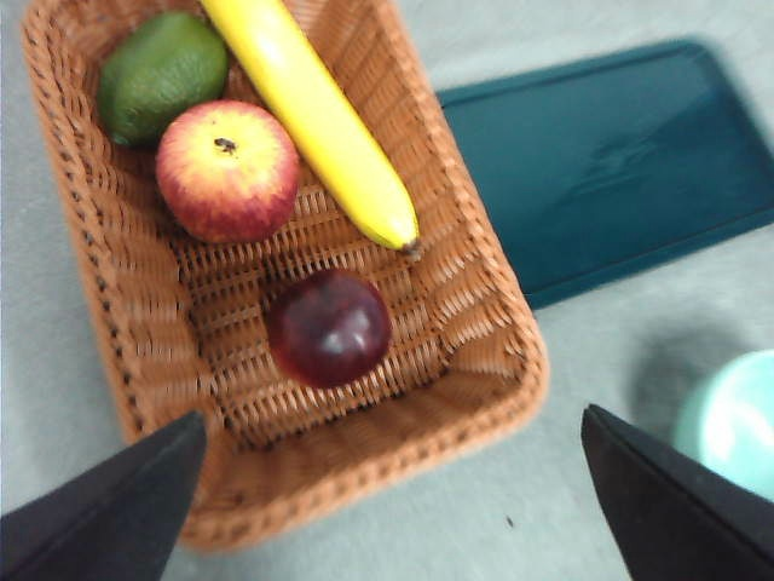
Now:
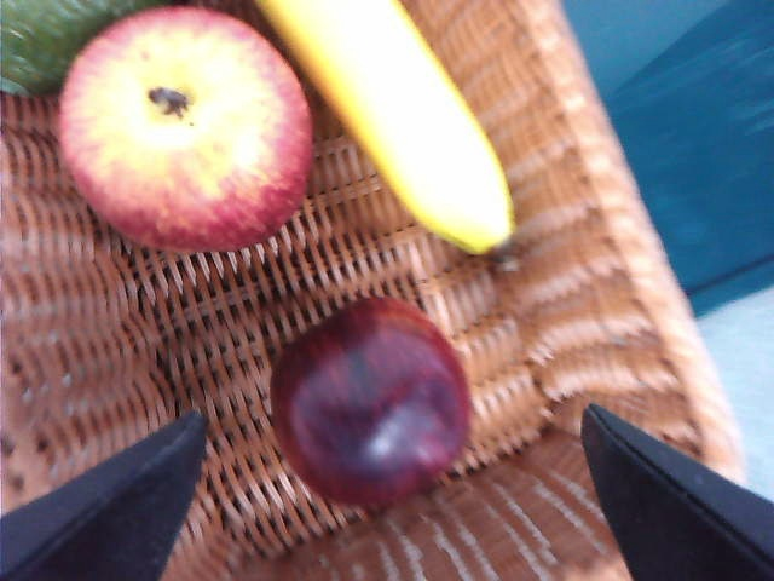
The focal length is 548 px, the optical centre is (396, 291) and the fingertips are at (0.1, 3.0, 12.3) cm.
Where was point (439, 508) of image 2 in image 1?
[372, 415]
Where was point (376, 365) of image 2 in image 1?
[334, 291]
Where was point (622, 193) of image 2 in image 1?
[476, 211]
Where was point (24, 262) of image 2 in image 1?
[123, 239]
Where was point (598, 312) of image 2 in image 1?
[468, 285]
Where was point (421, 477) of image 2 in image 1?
[359, 360]
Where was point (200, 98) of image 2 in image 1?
[242, 145]
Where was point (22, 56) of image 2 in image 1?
[132, 123]
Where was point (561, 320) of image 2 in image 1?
[450, 295]
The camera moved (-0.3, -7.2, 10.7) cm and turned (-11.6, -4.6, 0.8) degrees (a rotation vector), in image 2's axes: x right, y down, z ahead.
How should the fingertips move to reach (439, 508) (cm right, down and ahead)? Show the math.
Same point in image 1: (372, 415)
Lens distortion: small
Corrected for the turn = (372, 415) rotated by (11.6, 4.6, -0.8) degrees = (417, 302)
Shift in y = 302 - 508 = -206 px
Pixels from centre = 302 - 291 = 11 px
Depth = (focal length * move down - pixels from centre * move ahead) / shift = (548 * (-7.2) - 11 * 10.7) / (-206) = (-3945.6 - 117.7) / (-206) = -4063.3 / (-206) = 19.7 cm
Right of the camera = (x - centre x) * depth / focal length = (439 - 396) * 19.7 / 548 = 1.5 cm
Down from the camera = (y - centre y) * depth / focal length = (508 - 291) * 19.7 / 548 = 7.8 cm
Offset = (right, down, depth) - fingertips = (1.5, 7.8, 19.7) - (0.1, 3.0, 12.3) = (1.4, 4.8, 7.4) cm
Would the fingertips close on that exact spot? no
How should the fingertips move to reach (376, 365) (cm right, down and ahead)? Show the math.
Same point in image 1: (334, 291)
Lens distortion: small
Corrected for the turn = (334, 291) rotated by (11.6, 4.6, -0.8) degrees = (377, 179)
Shift in y = 179 - 365 = -186 px
Pixels from centre = 179 - 291 = -112 px
Depth = (focal length * move down - pixels from centre * move ahead) / shift = (548 * (-7.2) - (-112) * 10.7) / (-186) = (-3945.6 - (-1198.4)) / (-186) = -2747.2 / (-186) = 14.8 cm
Right of the camera = (x - centre x) * depth / focal length = (376 - 396) * 14.8 / 548 = -0.5 cm
Down from the camera = (y - centre y) * depth / focal length = (365 - 291) * 14.8 / 548 = 2.0 cm
Offset = (right, down, depth) - fingertips = (-0.5, 2.0, 14.8) - (0.1, 3.0, 12.3) = (-0.6, -1.0, 2.5) cm
Would the fingertips close on that exact spot? no
